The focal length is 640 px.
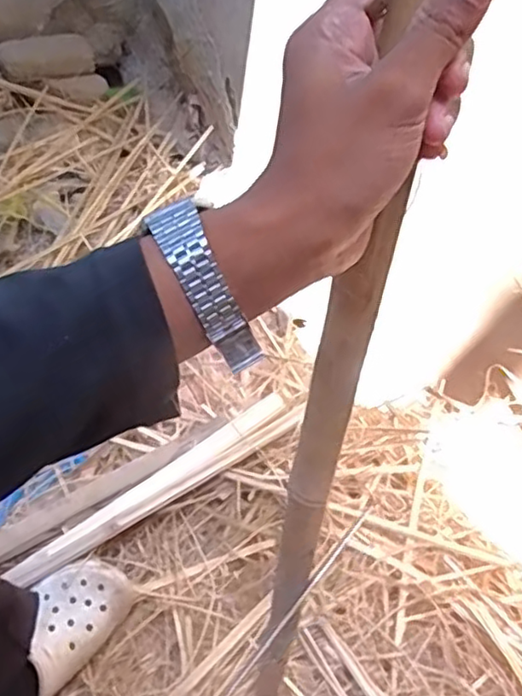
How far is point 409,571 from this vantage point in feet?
2.609

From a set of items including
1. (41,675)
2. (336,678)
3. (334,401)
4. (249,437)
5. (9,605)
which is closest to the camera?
(334,401)

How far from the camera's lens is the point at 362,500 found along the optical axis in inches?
33.59

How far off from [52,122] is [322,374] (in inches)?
45.28

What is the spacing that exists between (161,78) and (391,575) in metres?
1.212

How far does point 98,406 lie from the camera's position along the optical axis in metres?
0.263

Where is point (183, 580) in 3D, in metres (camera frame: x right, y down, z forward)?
(-0.096, 0.284, 0.798)

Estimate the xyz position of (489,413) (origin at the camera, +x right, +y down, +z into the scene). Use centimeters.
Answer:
(32.6, 9.3, 93.9)

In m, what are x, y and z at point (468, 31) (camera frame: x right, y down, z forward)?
(0.077, -0.118, 0.234)

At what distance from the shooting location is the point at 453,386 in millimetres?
961

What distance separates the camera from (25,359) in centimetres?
24.5

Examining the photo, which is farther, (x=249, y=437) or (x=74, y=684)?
(x=249, y=437)

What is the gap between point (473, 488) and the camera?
3.002 ft

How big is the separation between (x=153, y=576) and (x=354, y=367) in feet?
1.777

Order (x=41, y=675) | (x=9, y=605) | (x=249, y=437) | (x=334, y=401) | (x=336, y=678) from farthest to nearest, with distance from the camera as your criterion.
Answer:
(x=249, y=437) → (x=336, y=678) → (x=41, y=675) → (x=9, y=605) → (x=334, y=401)

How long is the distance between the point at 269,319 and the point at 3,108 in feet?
2.394

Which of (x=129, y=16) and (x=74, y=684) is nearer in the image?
(x=74, y=684)

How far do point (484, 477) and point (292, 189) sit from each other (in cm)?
77.7

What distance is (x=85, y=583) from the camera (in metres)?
0.734

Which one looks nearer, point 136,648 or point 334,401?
point 334,401

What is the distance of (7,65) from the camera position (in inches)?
51.97

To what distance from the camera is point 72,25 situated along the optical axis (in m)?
1.445
